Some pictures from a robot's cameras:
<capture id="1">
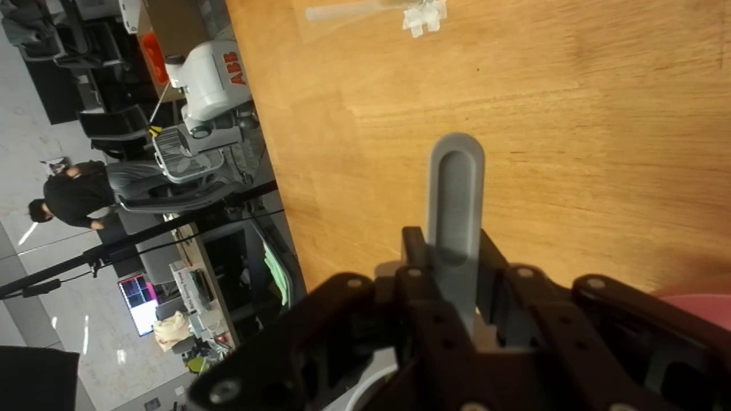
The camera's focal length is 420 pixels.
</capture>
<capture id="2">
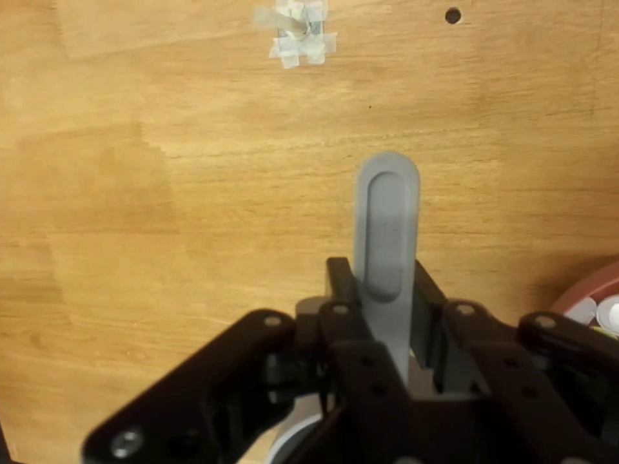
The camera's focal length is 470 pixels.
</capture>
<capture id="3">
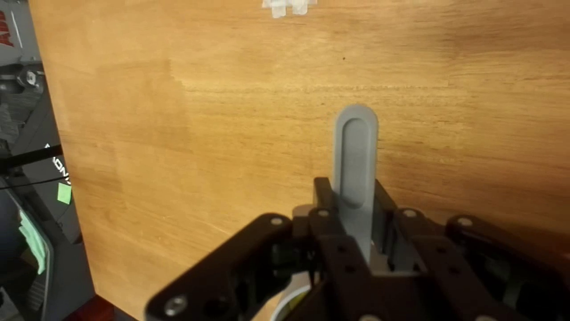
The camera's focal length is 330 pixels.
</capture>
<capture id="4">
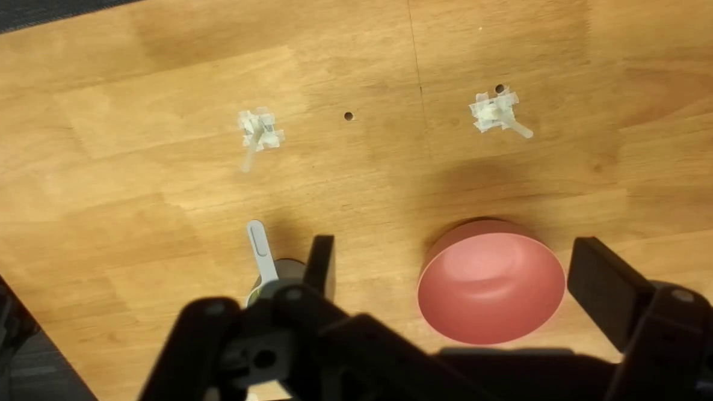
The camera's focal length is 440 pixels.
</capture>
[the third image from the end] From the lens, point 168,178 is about 39.4 centimetres away.
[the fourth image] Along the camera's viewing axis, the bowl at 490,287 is 57.2 centimetres out.
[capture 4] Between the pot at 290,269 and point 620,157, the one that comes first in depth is point 620,157.
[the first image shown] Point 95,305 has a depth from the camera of 476.2 centimetres.
